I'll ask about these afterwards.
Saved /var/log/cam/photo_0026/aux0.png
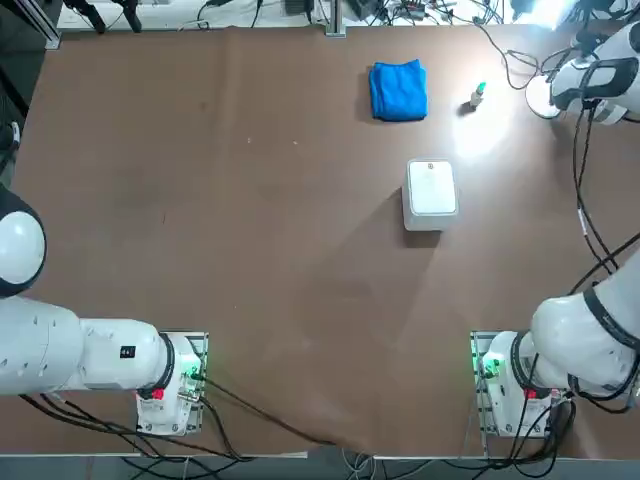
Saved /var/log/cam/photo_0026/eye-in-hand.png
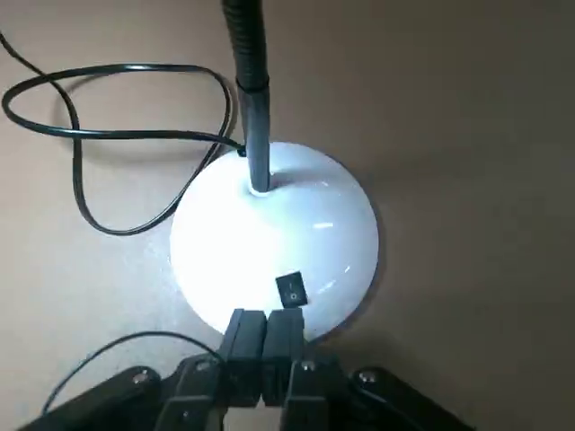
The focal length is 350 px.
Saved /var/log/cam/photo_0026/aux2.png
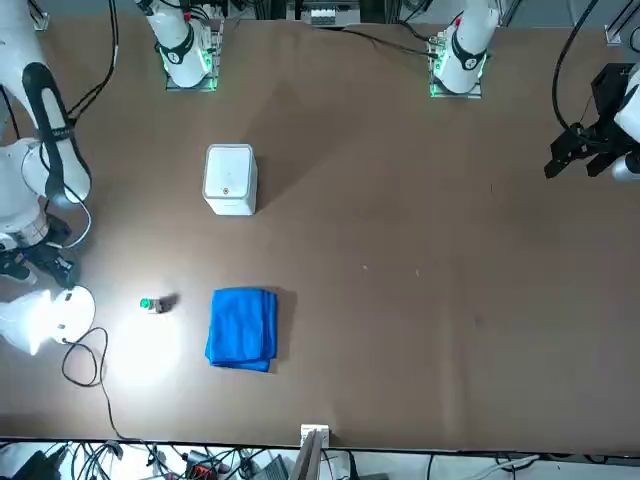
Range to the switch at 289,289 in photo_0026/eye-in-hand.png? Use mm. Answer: 202 millimetres
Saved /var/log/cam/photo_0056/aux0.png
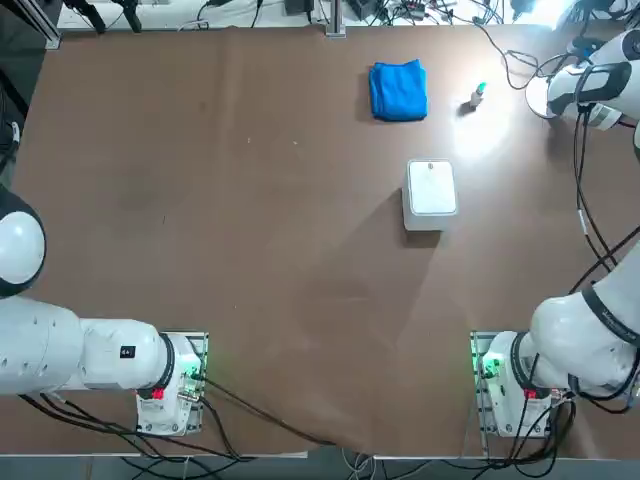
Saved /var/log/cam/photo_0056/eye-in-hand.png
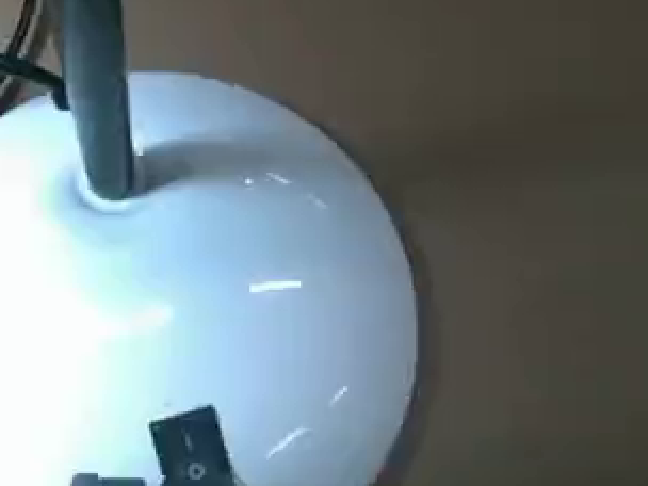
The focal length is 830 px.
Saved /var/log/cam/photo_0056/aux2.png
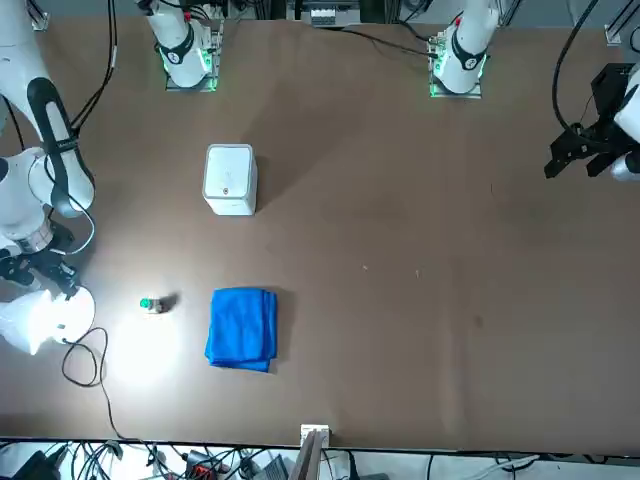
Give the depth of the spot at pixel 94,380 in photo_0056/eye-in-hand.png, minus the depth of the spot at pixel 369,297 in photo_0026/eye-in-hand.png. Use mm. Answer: -35 millimetres
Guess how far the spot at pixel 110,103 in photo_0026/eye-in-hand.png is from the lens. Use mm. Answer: 261 millimetres
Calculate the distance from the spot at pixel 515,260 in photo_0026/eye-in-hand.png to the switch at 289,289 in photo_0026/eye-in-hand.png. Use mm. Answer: 165 millimetres
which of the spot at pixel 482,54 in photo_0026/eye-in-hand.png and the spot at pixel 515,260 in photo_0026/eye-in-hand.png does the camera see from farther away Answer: the spot at pixel 482,54 in photo_0026/eye-in-hand.png
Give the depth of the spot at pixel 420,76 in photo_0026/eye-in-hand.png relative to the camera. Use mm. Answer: 277 millimetres
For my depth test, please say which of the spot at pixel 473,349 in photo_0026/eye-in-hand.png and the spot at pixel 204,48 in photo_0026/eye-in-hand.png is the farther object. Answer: the spot at pixel 204,48 in photo_0026/eye-in-hand.png
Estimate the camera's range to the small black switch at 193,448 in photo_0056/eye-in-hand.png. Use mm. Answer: 181 millimetres
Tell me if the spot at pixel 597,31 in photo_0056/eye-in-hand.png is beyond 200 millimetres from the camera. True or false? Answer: true
